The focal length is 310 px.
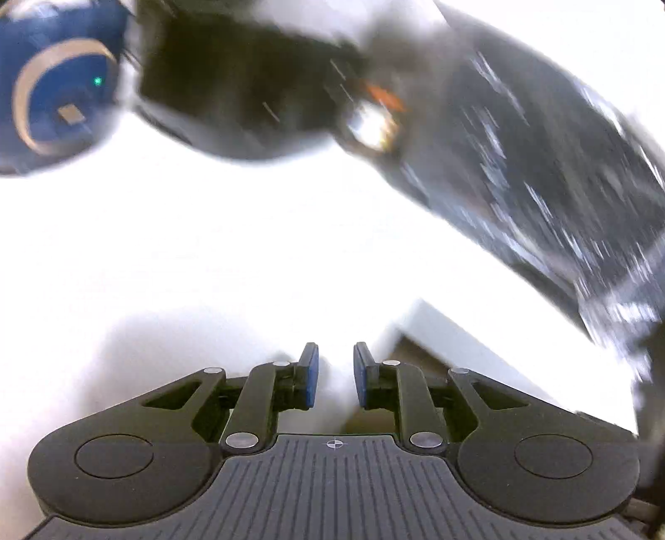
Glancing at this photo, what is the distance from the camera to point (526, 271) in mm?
381

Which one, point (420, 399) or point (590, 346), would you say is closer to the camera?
point (420, 399)

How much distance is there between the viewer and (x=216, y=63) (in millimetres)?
259

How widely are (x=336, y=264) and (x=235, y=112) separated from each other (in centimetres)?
19.1

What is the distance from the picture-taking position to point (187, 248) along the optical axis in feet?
0.766

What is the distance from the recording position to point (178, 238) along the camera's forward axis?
0.777 feet

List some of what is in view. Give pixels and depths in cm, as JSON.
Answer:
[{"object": "bright white worktop", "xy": [233, 249], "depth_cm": 25.1}, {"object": "black trash bag", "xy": [542, 166], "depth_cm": 29.7}]

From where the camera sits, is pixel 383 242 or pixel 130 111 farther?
pixel 130 111

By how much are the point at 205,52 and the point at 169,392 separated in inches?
13.26

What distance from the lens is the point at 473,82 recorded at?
0.299 metres

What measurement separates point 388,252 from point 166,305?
0.223 metres

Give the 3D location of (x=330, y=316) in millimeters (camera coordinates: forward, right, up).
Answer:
(236, -2, -35)

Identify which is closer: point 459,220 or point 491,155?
point 491,155

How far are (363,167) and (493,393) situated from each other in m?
0.444

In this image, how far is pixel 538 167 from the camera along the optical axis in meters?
0.301

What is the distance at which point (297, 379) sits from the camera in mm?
100

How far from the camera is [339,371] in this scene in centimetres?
20.3

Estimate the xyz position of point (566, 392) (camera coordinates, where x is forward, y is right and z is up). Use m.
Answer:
(0.263, 0.268, -0.140)
